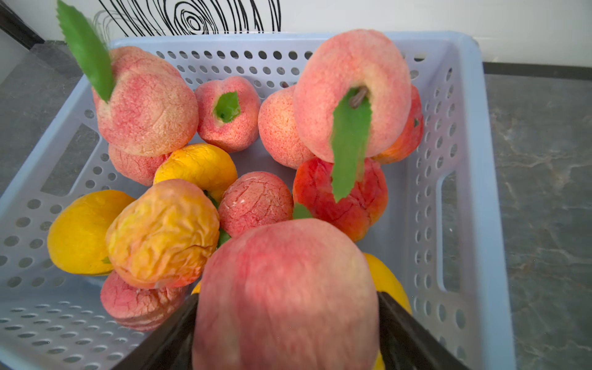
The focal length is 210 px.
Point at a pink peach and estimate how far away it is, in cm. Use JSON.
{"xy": [285, 294], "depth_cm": 6.7}
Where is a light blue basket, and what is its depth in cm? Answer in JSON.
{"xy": [462, 192], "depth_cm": 11.5}
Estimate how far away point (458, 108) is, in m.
0.132
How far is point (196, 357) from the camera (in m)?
0.070
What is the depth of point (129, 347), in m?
0.153
